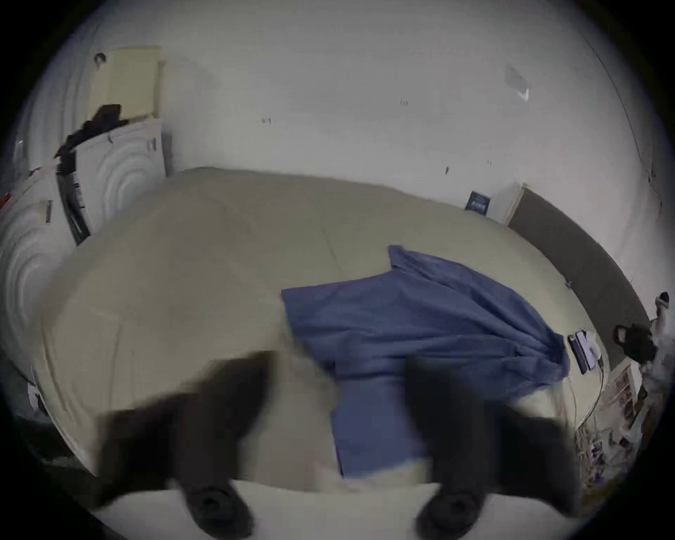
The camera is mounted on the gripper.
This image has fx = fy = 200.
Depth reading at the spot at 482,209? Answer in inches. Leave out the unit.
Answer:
41.0
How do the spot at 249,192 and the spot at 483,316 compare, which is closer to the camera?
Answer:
spot at 483,316
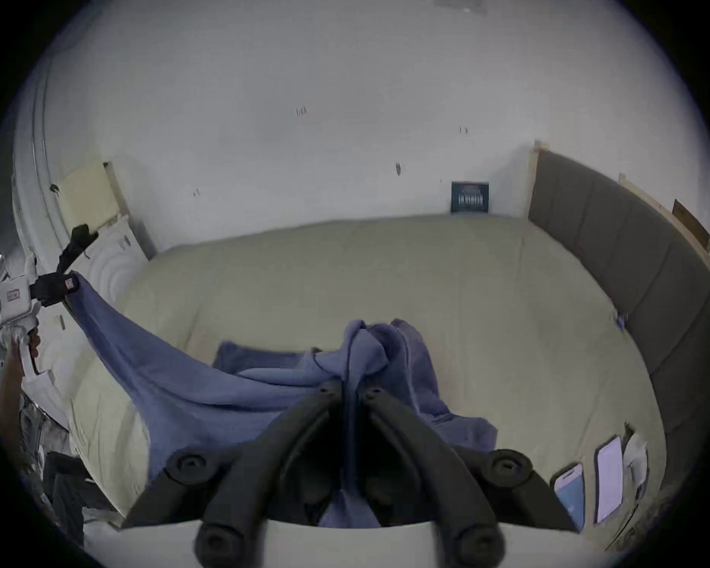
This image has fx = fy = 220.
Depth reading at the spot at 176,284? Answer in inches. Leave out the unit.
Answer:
26.6
